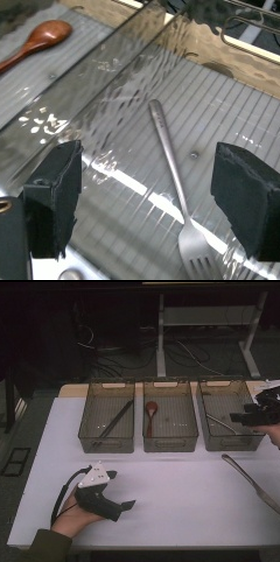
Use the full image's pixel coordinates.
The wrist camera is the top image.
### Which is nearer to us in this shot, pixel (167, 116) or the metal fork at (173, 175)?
metal fork at (173, 175)

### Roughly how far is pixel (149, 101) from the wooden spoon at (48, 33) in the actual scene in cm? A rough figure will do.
16

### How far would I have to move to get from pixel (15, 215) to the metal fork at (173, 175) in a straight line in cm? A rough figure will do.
18

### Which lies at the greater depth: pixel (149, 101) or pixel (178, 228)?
pixel (149, 101)

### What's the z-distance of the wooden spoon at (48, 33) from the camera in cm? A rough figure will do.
31

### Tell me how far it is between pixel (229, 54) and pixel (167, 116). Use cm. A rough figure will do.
10

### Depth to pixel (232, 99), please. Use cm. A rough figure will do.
28

